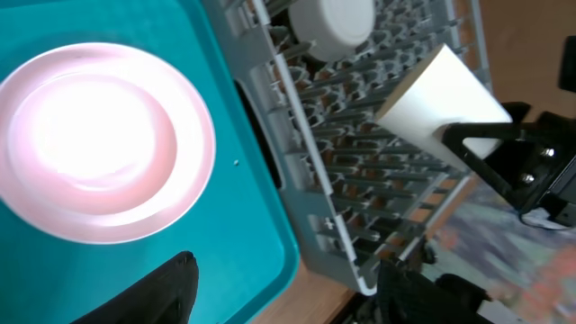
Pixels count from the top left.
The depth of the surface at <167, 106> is 32 cm.
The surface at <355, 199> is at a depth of 40 cm.
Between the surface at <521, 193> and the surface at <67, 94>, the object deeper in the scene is the surface at <67, 94>.
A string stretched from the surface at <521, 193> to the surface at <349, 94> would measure 30 cm.
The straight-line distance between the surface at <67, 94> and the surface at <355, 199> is 34 cm.
